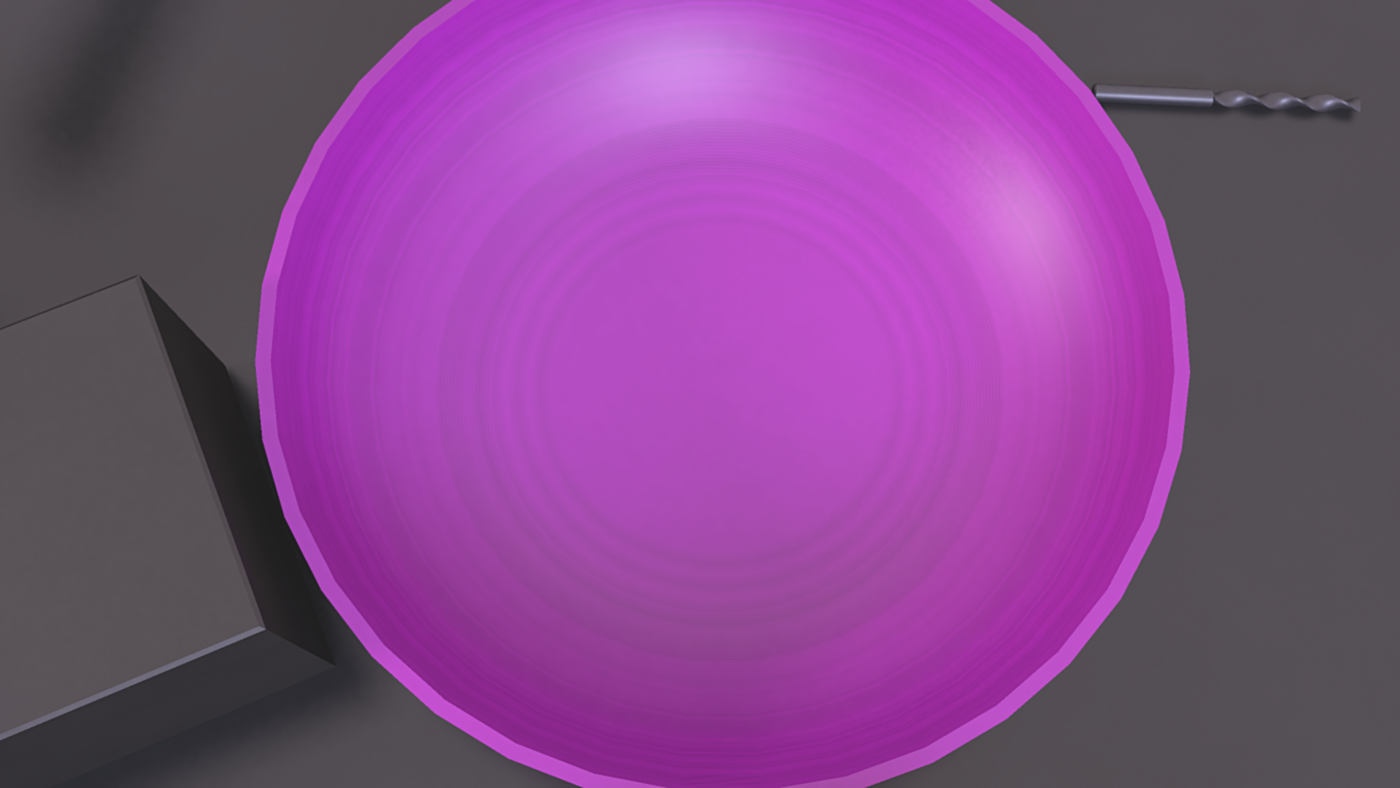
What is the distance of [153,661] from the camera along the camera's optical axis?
287 millimetres

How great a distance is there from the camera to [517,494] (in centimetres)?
35.4

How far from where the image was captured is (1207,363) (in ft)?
1.207

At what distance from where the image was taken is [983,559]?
1.114ft

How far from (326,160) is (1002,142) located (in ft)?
0.476

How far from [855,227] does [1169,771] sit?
137 mm

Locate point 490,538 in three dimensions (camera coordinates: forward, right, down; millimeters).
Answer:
(346, -45, 31)

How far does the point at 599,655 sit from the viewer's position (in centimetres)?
33.6

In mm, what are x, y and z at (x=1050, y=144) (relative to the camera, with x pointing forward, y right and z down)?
(347, 75, -54)

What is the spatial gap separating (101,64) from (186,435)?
133 mm

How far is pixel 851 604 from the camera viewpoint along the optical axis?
0.344m

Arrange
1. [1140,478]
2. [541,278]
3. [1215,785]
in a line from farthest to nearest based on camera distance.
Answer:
1. [541,278]
2. [1215,785]
3. [1140,478]

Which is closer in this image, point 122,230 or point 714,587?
point 714,587

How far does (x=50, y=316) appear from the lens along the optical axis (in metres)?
0.305

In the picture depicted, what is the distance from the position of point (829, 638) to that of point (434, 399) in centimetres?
10.0

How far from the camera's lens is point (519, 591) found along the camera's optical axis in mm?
341

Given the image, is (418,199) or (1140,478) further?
(418,199)
